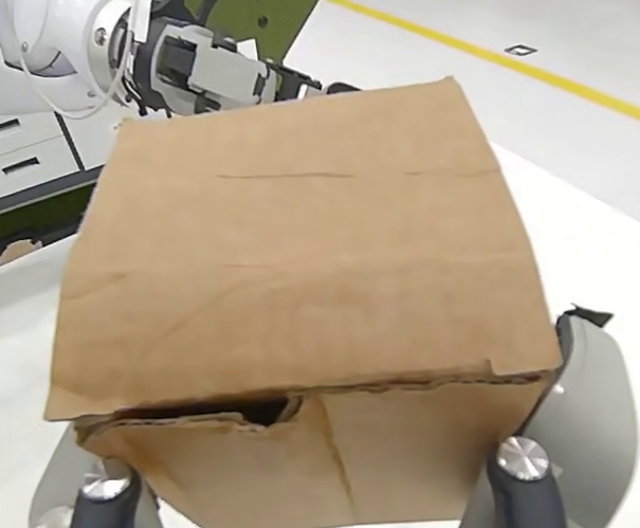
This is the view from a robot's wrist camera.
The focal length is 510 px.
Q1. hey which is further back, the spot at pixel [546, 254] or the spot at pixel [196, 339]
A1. The spot at pixel [546, 254].

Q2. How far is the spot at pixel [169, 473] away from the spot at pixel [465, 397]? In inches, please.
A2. 2.3 in.

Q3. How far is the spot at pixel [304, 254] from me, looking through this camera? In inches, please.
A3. 3.7 in.

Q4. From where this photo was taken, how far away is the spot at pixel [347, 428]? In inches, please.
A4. 3.5 in.

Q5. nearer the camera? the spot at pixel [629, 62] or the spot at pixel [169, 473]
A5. The spot at pixel [169, 473].

